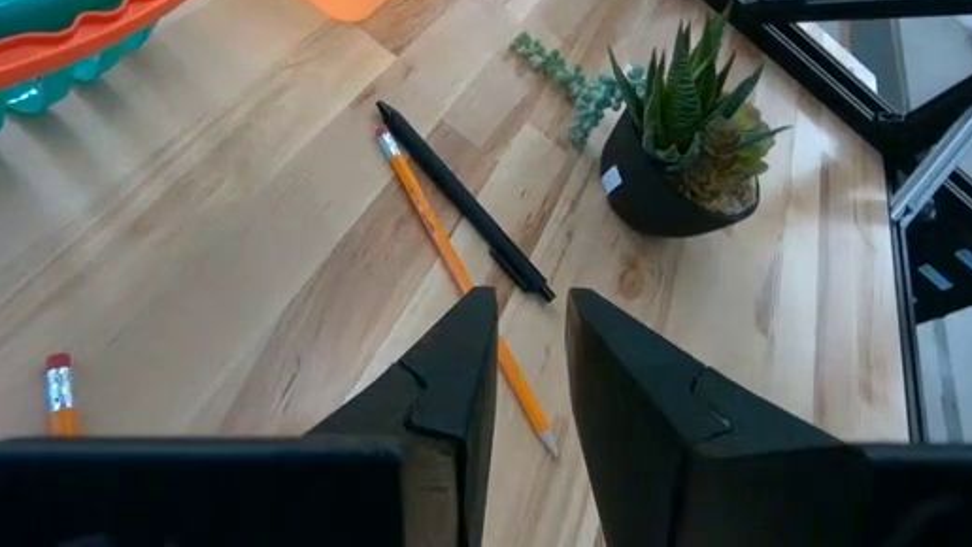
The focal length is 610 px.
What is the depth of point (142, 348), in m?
0.233
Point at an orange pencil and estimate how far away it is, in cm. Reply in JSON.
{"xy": [59, 387], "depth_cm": 21.1}
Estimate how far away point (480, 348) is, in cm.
8.1
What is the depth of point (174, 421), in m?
0.227
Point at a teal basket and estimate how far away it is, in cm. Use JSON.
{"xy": [17, 0], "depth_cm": 17.9}
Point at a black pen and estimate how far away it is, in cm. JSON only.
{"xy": [508, 255], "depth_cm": 33.9}
